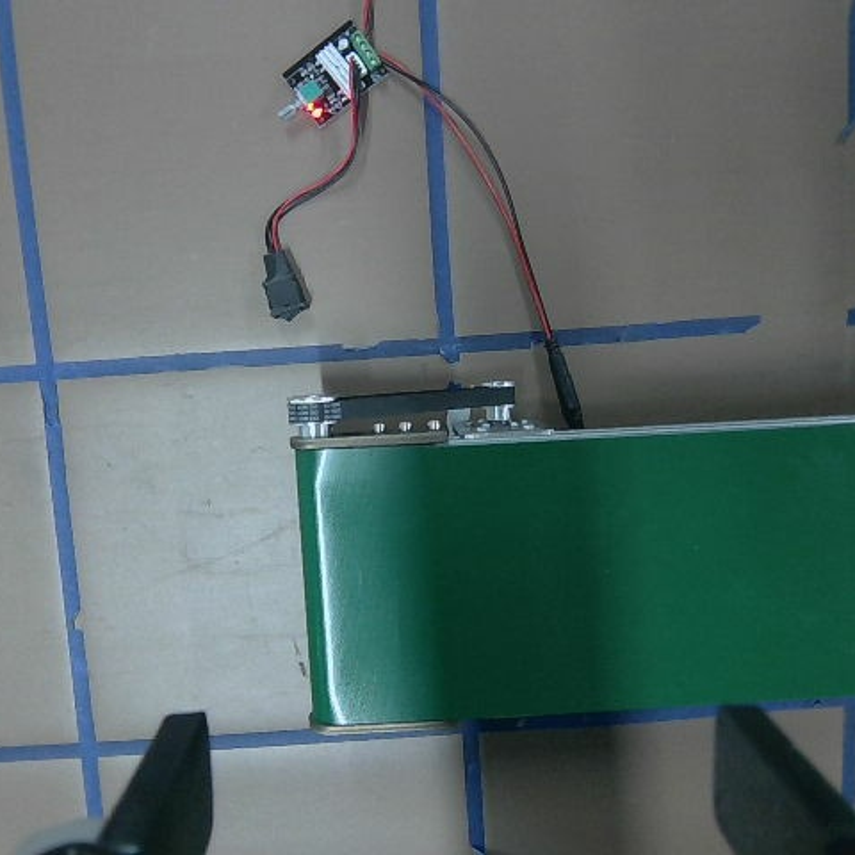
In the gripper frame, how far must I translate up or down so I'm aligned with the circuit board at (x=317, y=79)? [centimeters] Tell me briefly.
Estimate: 22.0 centimeters up.
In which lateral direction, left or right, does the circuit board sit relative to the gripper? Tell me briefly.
Left, no doubt.
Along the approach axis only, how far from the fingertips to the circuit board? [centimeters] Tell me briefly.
33.3 centimeters or so.
